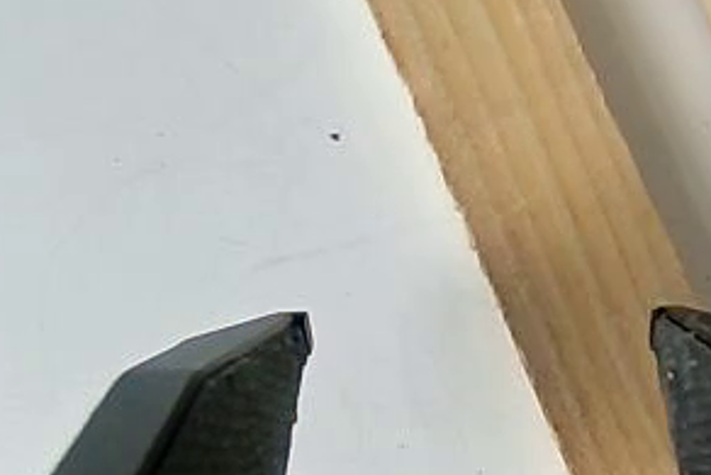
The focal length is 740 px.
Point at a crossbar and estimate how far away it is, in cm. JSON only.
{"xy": [534, 210], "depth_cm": 11.1}
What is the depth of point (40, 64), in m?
0.124
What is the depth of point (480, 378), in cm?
11.2
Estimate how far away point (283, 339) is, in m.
0.091
